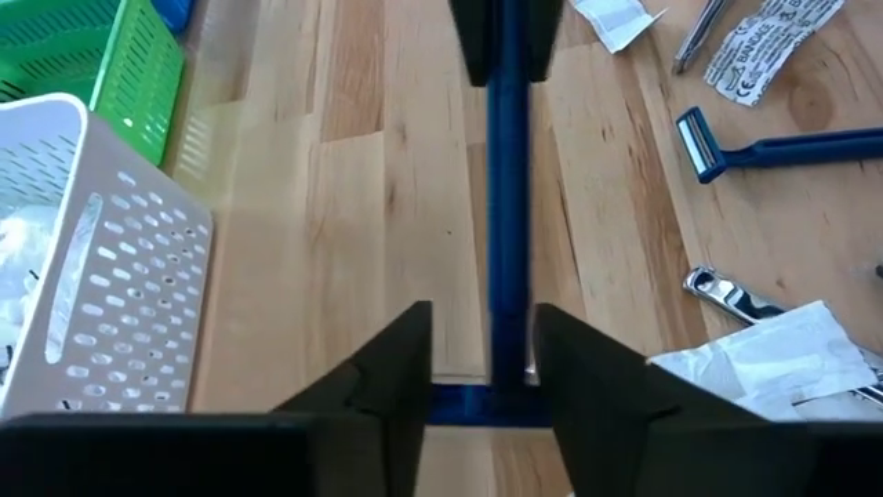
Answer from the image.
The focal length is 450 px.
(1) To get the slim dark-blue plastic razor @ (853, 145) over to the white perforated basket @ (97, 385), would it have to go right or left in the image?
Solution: Left
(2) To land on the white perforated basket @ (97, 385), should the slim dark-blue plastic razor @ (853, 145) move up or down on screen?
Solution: Down
